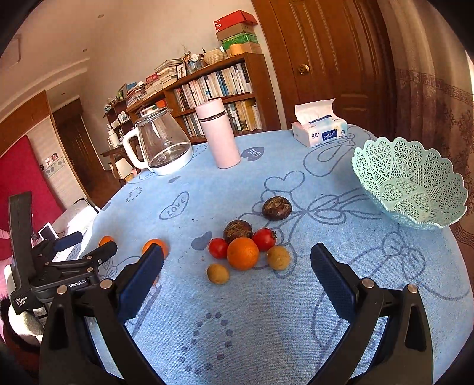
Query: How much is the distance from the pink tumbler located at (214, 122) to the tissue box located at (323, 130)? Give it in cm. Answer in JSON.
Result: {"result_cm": 25.8}
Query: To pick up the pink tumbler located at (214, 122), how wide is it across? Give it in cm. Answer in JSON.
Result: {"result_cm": 6.2}
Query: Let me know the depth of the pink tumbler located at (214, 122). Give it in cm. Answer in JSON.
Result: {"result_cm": 37.8}
